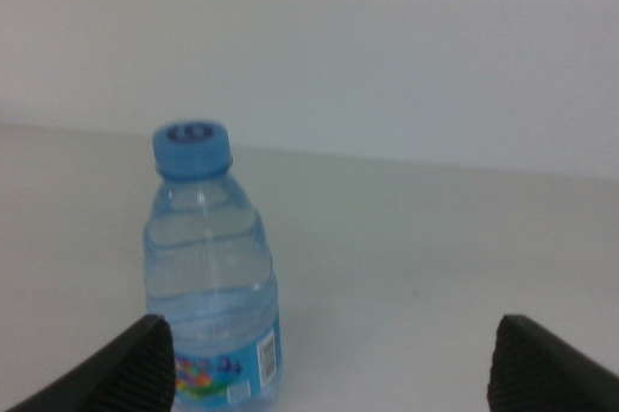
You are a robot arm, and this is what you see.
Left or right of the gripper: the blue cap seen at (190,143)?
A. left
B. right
A.
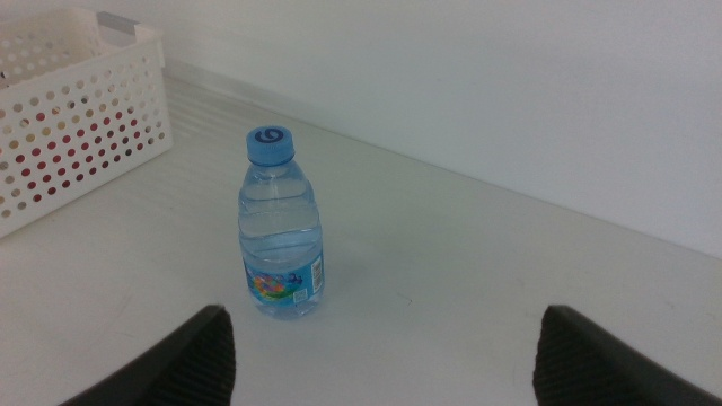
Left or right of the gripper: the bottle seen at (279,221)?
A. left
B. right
A.
